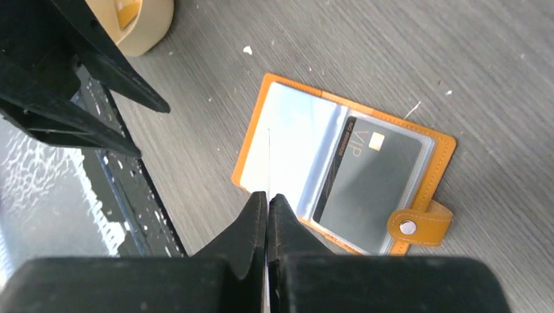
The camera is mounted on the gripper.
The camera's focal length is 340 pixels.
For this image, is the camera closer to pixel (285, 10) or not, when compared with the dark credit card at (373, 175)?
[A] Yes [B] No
B
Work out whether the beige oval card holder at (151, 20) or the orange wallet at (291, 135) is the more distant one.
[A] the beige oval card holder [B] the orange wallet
A
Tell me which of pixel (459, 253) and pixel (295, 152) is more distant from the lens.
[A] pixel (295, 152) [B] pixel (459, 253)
A
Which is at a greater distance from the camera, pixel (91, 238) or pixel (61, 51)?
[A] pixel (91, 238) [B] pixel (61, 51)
A
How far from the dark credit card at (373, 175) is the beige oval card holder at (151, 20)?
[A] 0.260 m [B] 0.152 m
A
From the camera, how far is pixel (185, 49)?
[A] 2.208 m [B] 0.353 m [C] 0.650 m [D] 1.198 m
B
